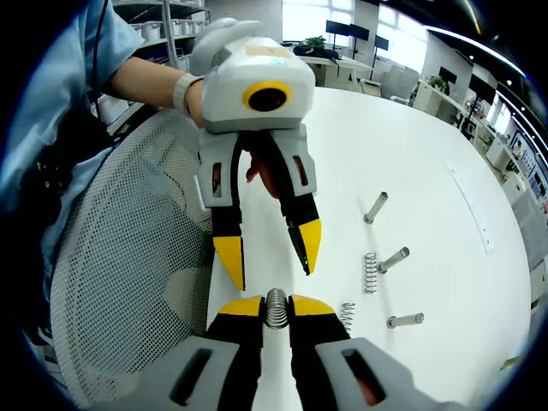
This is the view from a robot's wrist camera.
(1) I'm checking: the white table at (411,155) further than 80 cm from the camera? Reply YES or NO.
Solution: NO
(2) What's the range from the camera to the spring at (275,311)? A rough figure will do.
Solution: 9 cm
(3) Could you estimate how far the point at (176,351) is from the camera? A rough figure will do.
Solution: 4 cm
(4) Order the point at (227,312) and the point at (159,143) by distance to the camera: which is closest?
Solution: the point at (227,312)
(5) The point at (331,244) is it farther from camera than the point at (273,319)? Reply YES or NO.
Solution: YES
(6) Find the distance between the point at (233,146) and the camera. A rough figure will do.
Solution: 13 cm
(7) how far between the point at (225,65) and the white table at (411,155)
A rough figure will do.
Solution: 47 cm
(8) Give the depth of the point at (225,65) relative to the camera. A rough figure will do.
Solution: 7 cm
